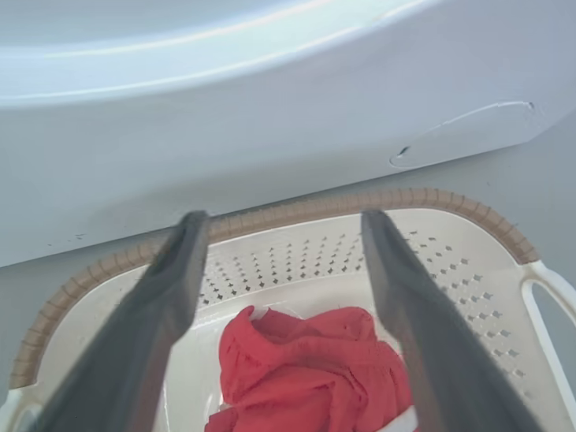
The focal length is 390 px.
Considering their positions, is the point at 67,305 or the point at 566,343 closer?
the point at 67,305

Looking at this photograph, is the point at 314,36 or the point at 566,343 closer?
the point at 314,36

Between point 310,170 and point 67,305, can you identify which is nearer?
point 67,305

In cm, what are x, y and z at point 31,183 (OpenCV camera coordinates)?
(-14.8, -1.9, 22.2)

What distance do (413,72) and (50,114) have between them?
175 millimetres

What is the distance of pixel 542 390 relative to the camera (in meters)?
0.240

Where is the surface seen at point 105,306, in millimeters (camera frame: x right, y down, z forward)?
(-113, 56, 243)

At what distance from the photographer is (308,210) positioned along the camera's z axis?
9.28 inches

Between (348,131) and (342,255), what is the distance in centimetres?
10.8

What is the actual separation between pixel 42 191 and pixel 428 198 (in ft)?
0.772

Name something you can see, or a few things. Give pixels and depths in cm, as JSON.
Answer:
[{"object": "basket", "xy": [343, 202], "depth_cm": 23.6}, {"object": "clothes", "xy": [304, 390], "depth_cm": 28.5}]

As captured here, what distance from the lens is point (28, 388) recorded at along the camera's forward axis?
0.653 feet

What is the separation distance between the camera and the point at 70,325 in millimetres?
225

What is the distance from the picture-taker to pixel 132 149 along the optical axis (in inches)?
8.29

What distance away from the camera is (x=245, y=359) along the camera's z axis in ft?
0.985

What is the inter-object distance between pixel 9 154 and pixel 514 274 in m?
0.296

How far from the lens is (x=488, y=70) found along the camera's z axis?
0.211 metres

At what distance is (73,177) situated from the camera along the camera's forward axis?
227mm
